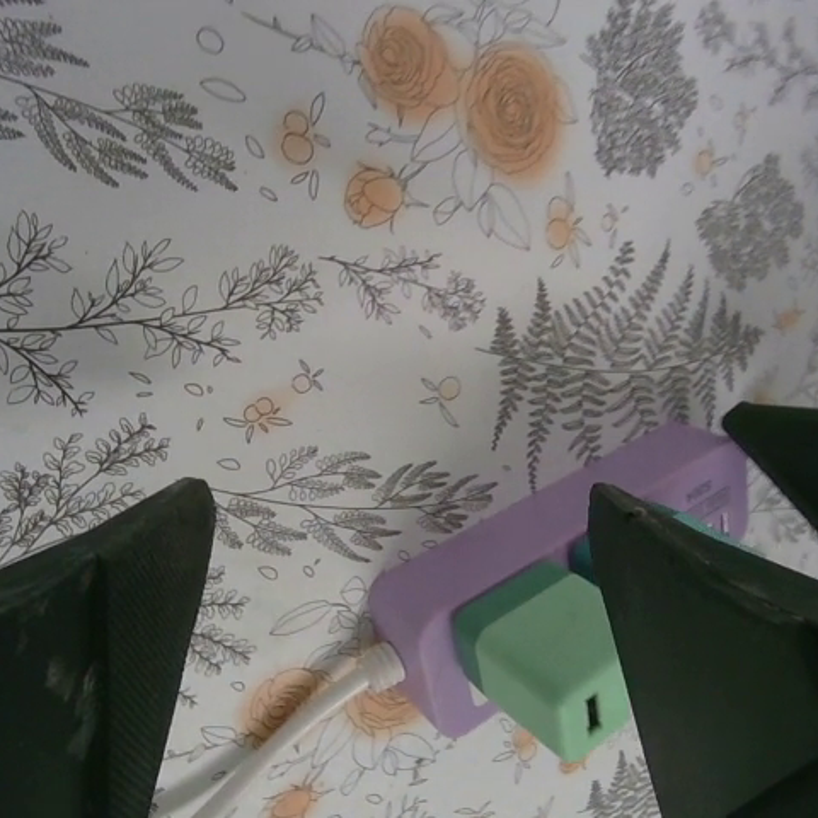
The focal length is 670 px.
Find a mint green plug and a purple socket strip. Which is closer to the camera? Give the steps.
Mint green plug: pixel (532, 638), depth: about 18.1 cm
Purple socket strip: pixel (689, 469), depth: about 24.7 cm
Comparison: 18.1 < 24.7
Answer: mint green plug
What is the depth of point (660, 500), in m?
0.24
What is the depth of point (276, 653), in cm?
20.8
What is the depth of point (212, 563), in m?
0.19
